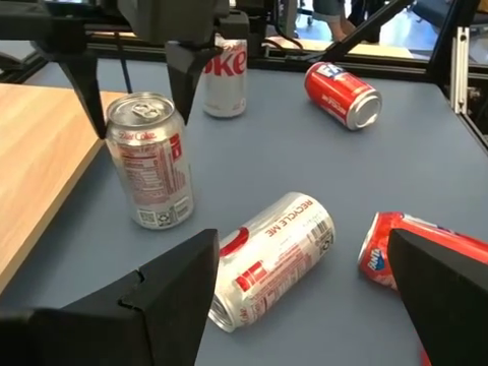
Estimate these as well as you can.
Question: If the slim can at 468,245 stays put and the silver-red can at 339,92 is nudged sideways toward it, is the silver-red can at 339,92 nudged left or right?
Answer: right

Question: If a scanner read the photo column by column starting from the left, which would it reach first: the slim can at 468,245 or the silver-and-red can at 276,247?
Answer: the silver-and-red can

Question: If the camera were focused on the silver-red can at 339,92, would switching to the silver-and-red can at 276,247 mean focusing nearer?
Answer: yes

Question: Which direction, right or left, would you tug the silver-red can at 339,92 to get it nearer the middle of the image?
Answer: left

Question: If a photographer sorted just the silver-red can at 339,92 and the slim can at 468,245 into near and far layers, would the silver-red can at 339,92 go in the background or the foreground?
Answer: the background

